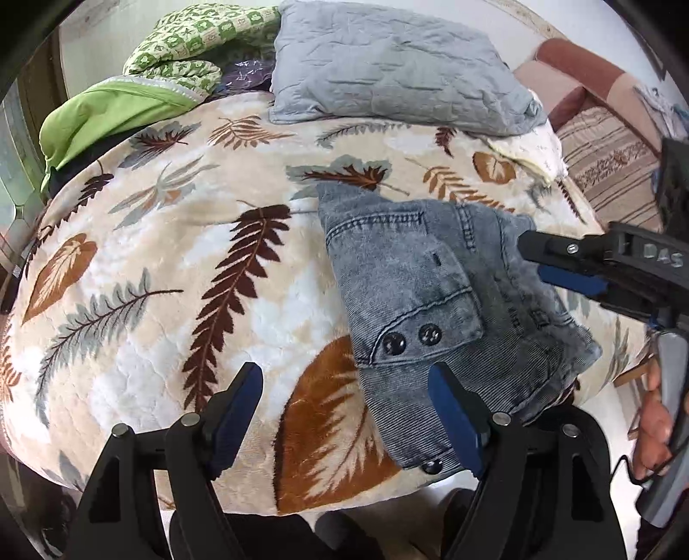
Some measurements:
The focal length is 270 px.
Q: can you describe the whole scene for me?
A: it's a wide-angle view of a bed covered in a cream blanket with brown, orange and grey leaves, with a folded denim garment lying on it. a grey pillow and some green fabric sit at the far end, and striped cushions are off to the right. gripper jaws reach in from the bottom, and another gripper tool with a hand on it is at the right edge.
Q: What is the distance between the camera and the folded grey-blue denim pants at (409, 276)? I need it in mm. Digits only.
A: 179
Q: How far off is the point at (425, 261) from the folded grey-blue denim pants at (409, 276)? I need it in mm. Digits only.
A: 19
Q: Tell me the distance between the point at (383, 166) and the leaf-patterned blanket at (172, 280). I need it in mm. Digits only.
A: 319
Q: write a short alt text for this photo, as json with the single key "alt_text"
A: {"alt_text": "folded denim garment on a bed, with black and blue gripper jaws in the foreground"}
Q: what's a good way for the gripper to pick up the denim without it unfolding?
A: support it from underneath, keeping the layers together
